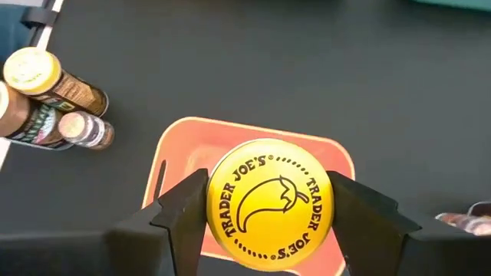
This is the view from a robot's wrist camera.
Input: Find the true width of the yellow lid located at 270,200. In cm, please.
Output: about 4.8 cm
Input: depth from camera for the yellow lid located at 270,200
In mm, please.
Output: about 90 mm
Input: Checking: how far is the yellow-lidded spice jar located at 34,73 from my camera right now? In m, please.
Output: about 0.251 m
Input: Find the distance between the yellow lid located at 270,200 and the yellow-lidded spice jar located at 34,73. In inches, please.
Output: about 11.4 in
